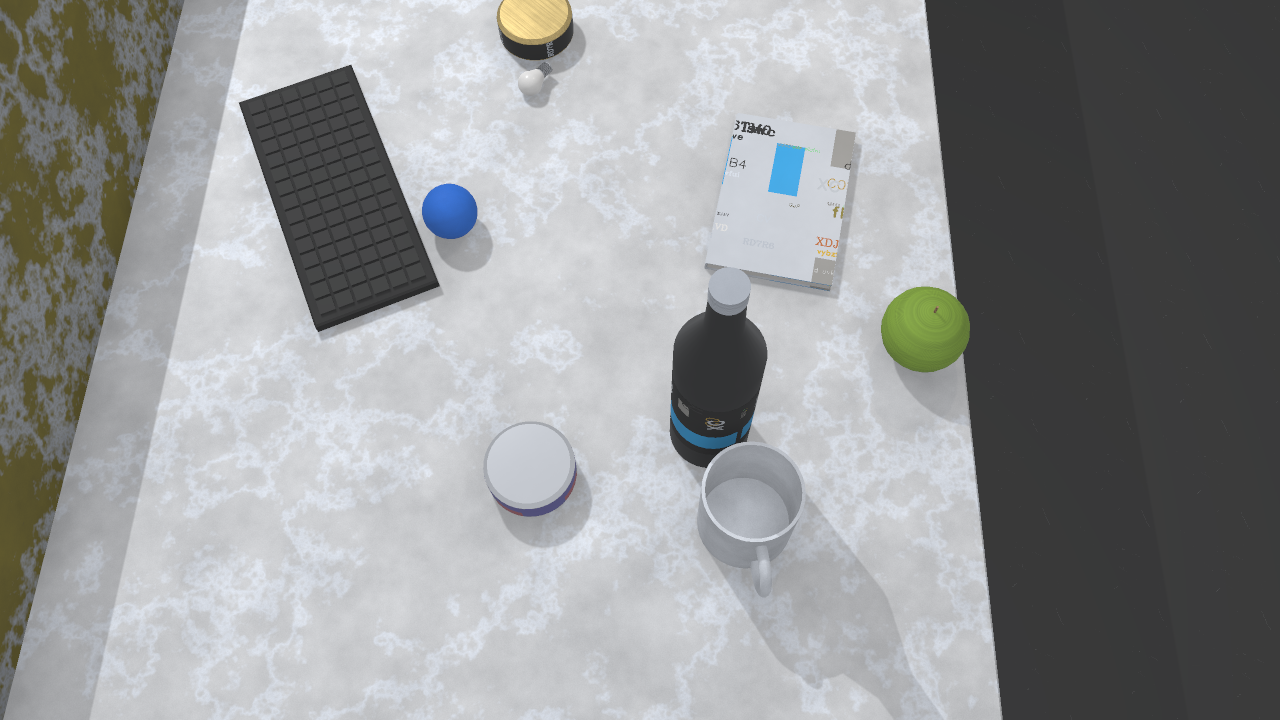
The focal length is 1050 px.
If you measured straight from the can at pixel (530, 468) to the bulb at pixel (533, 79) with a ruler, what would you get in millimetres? 450 mm
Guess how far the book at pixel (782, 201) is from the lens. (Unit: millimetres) 1108 mm
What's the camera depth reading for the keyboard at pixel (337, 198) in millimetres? 1114 mm
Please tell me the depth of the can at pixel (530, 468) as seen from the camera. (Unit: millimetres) 970 mm
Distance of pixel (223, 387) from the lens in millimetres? 1044 mm
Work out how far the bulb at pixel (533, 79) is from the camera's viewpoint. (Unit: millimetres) 1159 mm
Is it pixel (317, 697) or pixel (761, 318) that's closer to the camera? pixel (317, 697)
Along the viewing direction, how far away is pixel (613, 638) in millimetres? 942 mm
